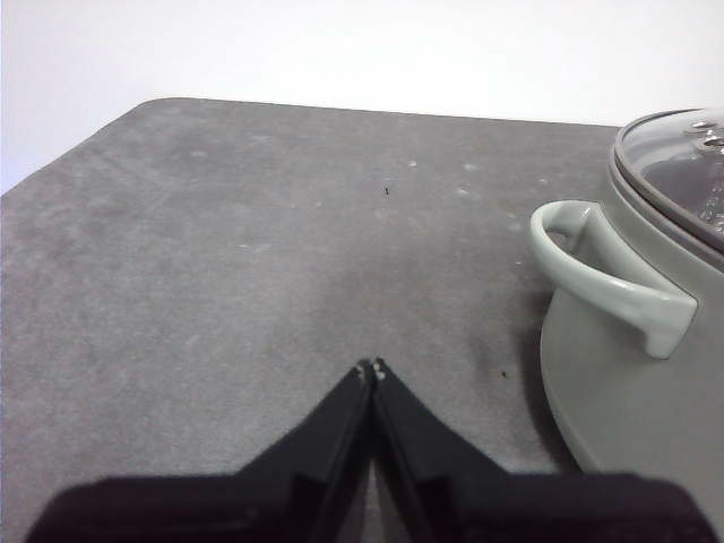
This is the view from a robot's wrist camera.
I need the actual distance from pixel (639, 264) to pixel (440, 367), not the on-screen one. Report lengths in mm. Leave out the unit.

146

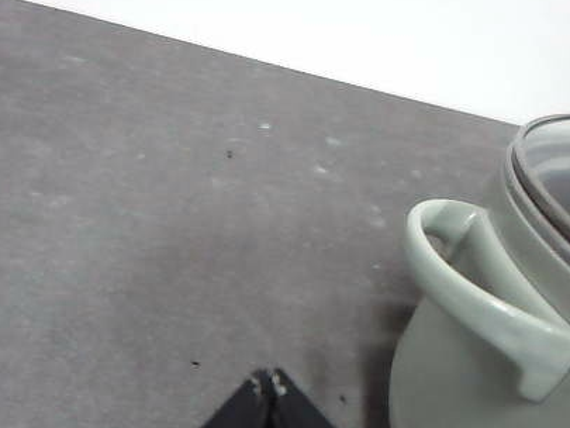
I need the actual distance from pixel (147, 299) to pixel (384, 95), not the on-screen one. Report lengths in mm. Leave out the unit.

509

